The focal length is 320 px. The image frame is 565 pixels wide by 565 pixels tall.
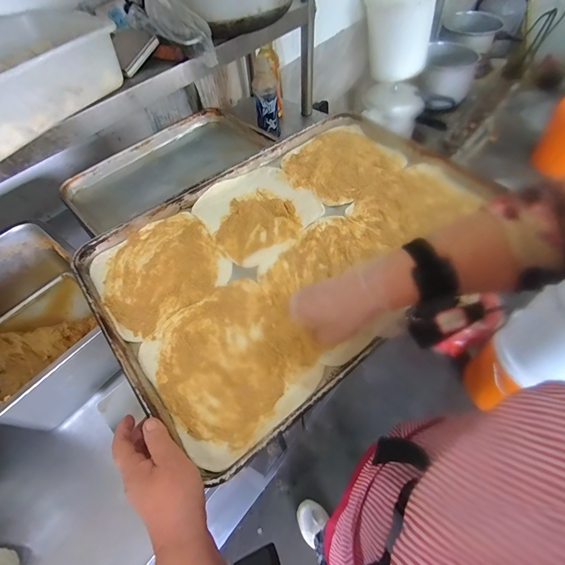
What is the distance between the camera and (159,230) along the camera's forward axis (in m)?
0.532

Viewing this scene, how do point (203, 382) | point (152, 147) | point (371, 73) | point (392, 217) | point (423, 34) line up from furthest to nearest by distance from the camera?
point (371, 73) > point (423, 34) > point (152, 147) > point (392, 217) > point (203, 382)

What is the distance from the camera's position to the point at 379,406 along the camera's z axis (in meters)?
1.303

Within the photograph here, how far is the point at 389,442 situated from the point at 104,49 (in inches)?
29.39

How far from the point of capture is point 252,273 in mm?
470

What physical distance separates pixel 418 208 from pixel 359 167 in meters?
0.139

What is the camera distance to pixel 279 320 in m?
0.422

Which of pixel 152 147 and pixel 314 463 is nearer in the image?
pixel 152 147

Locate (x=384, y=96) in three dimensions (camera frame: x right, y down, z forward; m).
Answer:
(0.516, -0.934, 1.602)

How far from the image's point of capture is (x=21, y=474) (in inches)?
21.47

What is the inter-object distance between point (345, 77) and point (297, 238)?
5.256 feet

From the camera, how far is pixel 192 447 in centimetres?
34.2

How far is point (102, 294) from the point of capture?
464 mm

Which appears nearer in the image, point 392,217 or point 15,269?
point 392,217

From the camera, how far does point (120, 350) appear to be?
392 mm

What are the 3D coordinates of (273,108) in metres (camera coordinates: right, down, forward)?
(-0.025, -0.492, 0.901)

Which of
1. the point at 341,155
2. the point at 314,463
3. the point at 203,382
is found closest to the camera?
the point at 203,382

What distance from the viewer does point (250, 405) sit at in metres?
0.366

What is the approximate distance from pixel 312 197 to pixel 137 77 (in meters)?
0.444

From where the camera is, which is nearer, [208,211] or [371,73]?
[208,211]

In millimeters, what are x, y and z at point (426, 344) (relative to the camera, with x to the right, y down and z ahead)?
(147, 63, 324)

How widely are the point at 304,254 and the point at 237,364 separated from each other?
189mm

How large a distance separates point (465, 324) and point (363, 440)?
1.125 m
